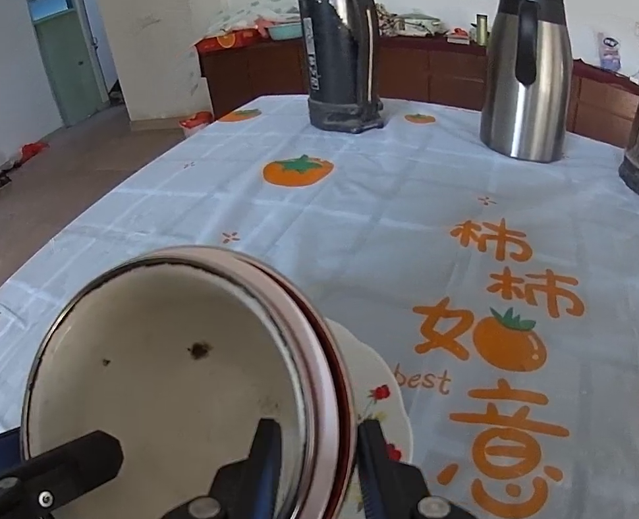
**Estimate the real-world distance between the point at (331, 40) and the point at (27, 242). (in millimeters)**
Approximately 2632 millimeters.

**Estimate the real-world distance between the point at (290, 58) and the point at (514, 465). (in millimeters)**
Approximately 2477 millimeters.

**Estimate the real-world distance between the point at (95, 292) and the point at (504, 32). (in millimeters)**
Approximately 545 millimeters.

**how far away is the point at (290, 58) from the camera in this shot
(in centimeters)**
Approximately 224.5 centimeters.

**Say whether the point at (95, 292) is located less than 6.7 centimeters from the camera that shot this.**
No.

